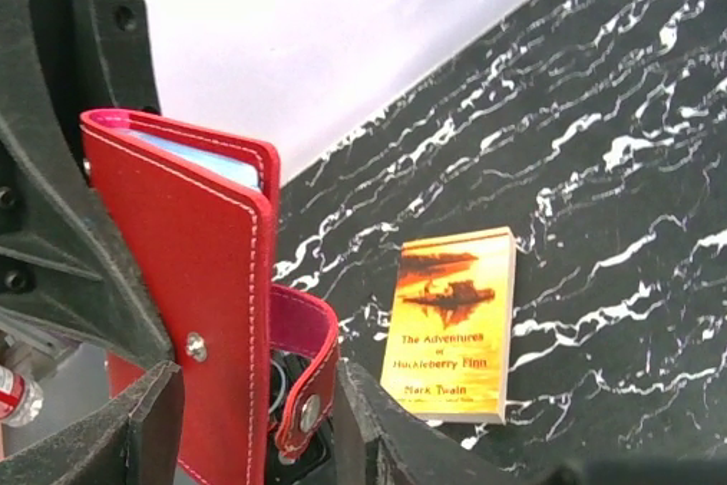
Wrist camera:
### sideways move needed to align with the orange booklet?
1. right by 0.152m
2. left by 0.152m
1

### what's the forward distance to the orange booklet from the fingertips along the gripper's pointing direction
1. 0.246m
2. 0.112m
3. 0.051m
1

